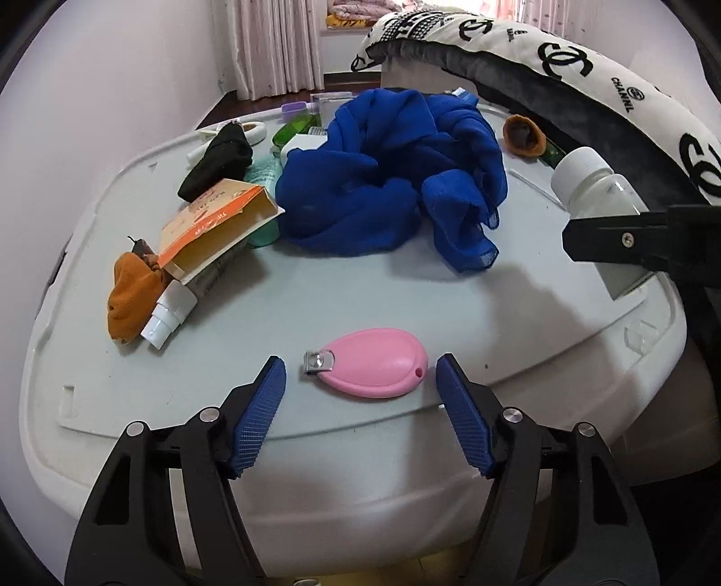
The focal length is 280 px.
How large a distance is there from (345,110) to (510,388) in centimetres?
17.8

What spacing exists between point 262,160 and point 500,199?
204mm

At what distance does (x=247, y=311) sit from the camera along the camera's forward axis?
0.463 ft

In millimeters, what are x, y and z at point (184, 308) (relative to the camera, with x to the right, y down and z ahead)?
(-97, 9, 128)

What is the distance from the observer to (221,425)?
0.224 feet

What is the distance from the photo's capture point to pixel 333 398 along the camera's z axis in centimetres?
11.6

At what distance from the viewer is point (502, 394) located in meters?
0.115

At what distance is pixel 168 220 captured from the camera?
0.619ft

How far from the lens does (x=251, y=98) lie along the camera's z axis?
4.516 ft

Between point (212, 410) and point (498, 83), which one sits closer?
point (212, 410)

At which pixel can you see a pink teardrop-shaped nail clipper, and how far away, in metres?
(374,369), 0.112 metres

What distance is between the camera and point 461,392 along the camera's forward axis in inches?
3.40

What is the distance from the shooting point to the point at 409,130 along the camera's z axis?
152 mm

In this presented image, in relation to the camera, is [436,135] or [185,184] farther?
[185,184]

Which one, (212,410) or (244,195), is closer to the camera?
(212,410)

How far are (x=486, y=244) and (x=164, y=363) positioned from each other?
0.194m

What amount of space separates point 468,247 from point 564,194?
0.212ft

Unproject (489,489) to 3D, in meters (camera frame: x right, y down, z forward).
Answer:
(0.055, 0.086, 0.088)
